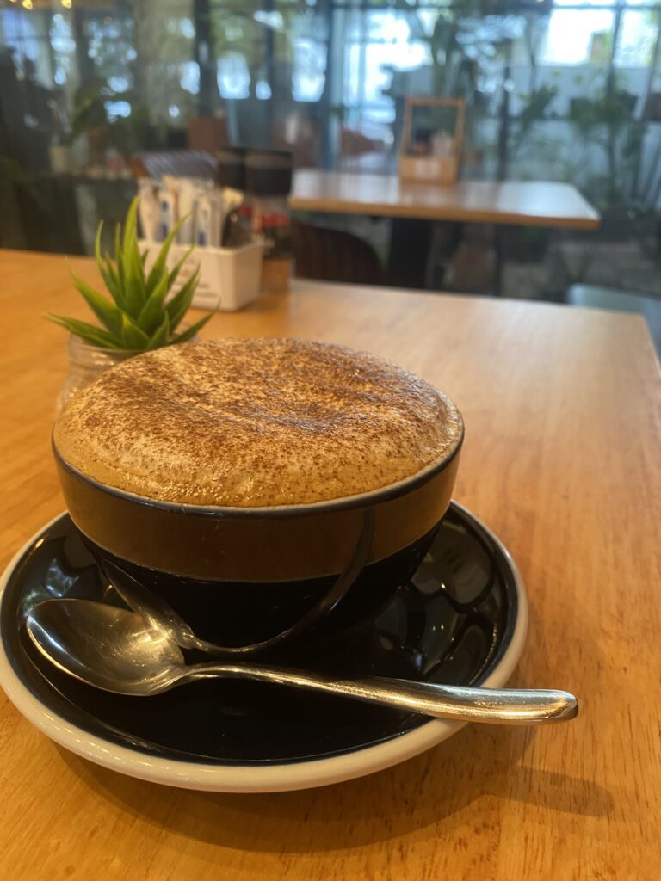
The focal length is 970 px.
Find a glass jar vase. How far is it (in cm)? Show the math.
Pixel: (86, 366)
Edge pixels: (56, 406), (118, 349)
Apparent size = √((118 − 56)² + (406 − 349)²) = 84 px
True size ≈ 3.8 cm
Depth = focal length × true size ÷ apparent size = 970 × 3.8 ÷ 84 = 43.9 cm
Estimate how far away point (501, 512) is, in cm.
40.1
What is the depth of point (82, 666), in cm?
26.6
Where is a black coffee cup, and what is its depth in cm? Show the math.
Pixel: (265, 554)
Edge pixels: (89, 547), (424, 554)
Apparent size = √((424 − 89)² + (554 − 547)²) = 335 px
True size ≈ 9.0 cm
Depth = focal length × true size ÷ apparent size = 970 × 9.0 ÷ 335 = 26.1 cm
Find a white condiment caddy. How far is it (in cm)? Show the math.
Pixel: (216, 273)
Edge pixels: (140, 249), (259, 285)
Apparent size = √((259 − 140)² + (285 − 249)²) = 124 px
True size ≈ 8.8 cm
Depth = focal length × true size ÷ apparent size = 970 × 8.8 ÷ 124 = 68.8 cm
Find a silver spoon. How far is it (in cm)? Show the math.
Pixel: (163, 665)
Edge pixels: (31, 634), (568, 718)
Apparent size = √((568 − 31)² + (718 − 634)²) = 544 px
True size ≈ 15.0 cm
Depth = focal length × true size ÷ apparent size = 970 × 15.0 ÷ 544 = 26.7 cm
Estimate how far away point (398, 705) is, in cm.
25.1
